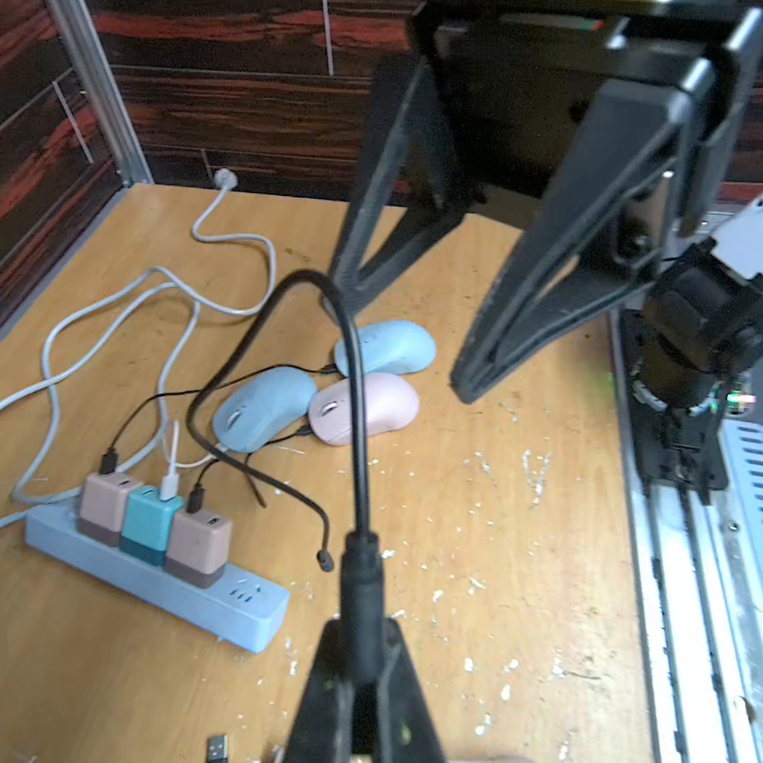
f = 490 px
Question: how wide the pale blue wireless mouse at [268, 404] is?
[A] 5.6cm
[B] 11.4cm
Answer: [A] 5.6cm

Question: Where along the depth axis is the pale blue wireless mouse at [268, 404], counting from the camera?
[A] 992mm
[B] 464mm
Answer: [B] 464mm

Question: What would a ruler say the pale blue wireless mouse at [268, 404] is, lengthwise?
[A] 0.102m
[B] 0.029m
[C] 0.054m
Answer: [A] 0.102m

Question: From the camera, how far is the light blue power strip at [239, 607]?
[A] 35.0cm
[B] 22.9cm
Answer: [A] 35.0cm

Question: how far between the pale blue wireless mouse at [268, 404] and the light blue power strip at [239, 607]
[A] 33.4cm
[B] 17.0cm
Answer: [B] 17.0cm

